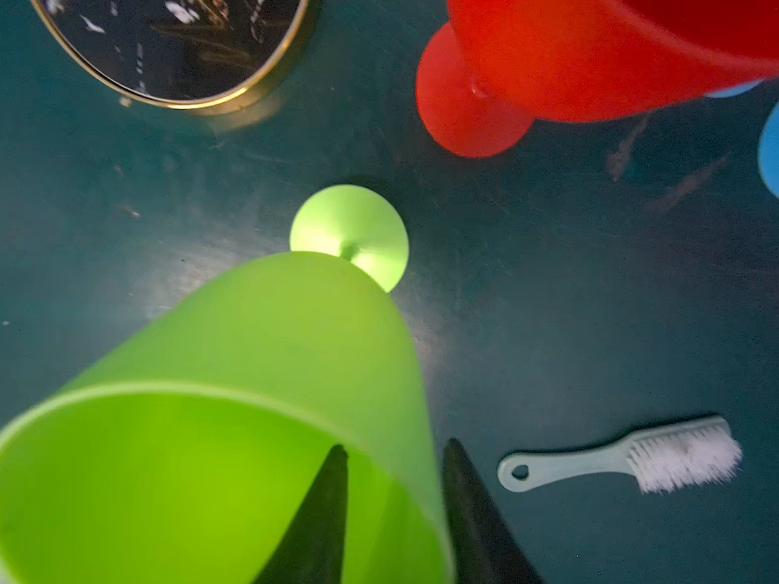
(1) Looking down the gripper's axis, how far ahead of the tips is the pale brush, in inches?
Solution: 3.7
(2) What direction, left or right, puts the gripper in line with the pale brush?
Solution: right
